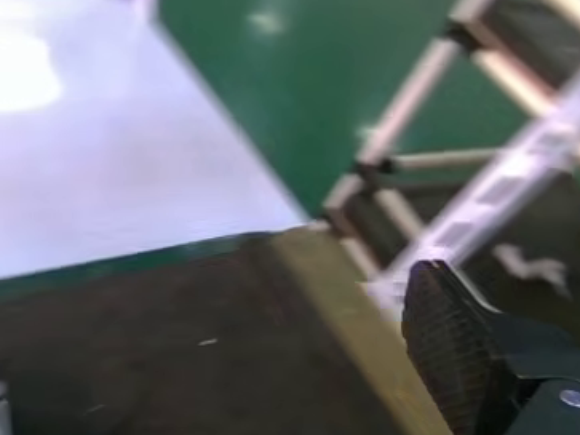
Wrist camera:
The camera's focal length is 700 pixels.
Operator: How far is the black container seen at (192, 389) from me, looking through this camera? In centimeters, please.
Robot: About 30.9 cm
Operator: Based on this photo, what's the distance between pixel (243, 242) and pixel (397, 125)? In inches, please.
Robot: About 32.2 in
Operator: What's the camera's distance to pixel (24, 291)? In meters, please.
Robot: About 0.308 m
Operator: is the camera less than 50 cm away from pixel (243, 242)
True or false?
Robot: True
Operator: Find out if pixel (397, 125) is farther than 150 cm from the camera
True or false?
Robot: False
